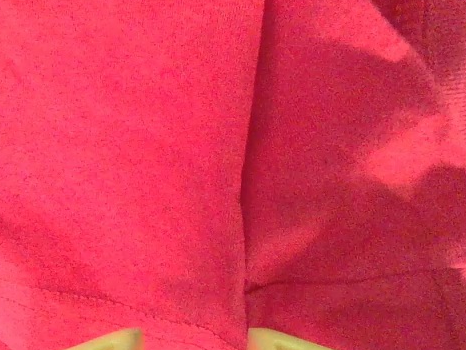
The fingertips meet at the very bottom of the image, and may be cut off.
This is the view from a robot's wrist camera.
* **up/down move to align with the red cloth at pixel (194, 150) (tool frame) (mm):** 36 up
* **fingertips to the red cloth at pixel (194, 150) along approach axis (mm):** 38
